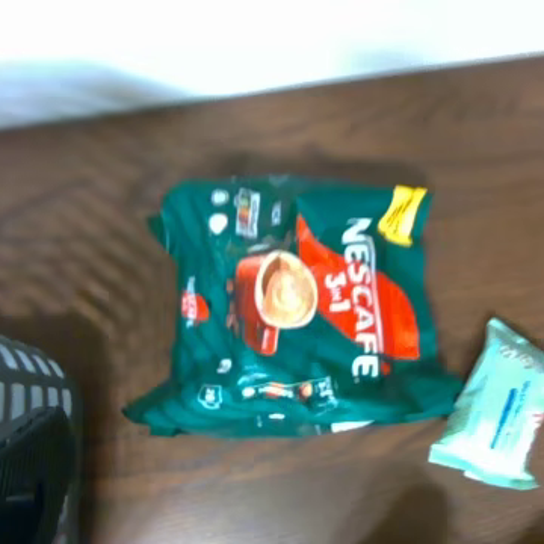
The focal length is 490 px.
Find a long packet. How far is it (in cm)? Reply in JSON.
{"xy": [520, 380], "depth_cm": 38.1}
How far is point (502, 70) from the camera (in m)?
0.497
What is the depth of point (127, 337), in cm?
42.8
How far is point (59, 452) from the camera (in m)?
0.092
